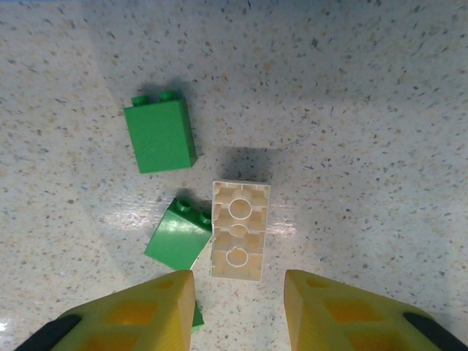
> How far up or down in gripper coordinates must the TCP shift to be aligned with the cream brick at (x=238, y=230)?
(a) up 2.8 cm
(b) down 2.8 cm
(b) down 2.8 cm
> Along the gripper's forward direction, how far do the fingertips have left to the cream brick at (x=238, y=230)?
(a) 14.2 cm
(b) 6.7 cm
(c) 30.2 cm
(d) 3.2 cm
(b) 6.7 cm
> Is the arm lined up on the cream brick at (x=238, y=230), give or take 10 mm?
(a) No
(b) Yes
(a) No
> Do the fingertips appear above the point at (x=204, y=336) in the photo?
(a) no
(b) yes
(b) yes
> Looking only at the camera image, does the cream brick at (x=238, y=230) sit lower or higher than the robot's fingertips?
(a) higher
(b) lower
(a) higher
